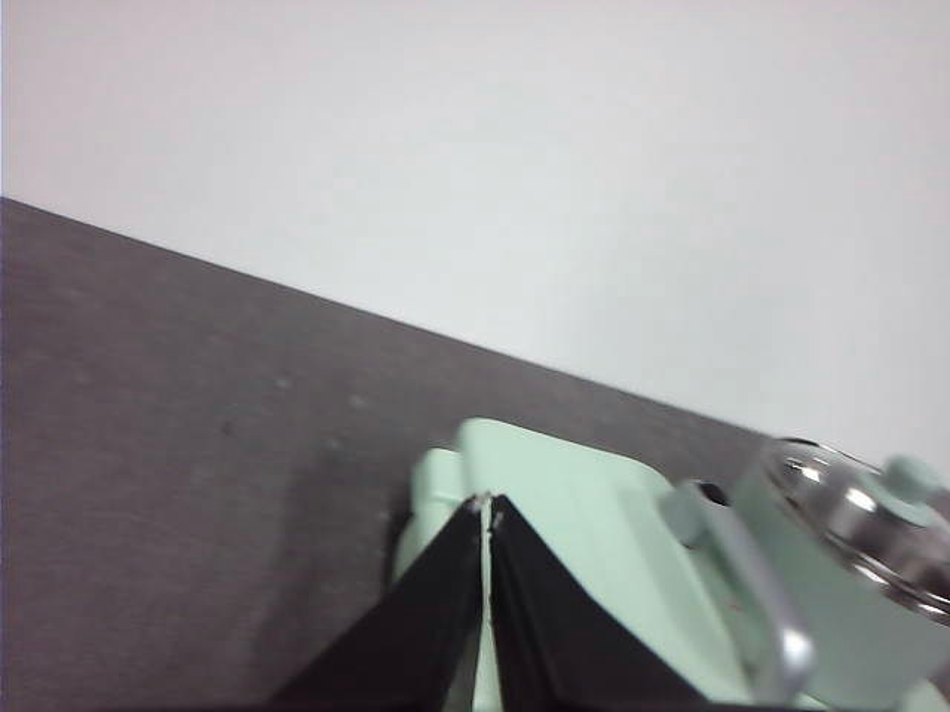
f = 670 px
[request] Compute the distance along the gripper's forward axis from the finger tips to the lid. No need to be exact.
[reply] About 253 millimeters along the axis.
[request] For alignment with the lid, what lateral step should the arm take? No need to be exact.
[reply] Estimate: 238 millimeters right.
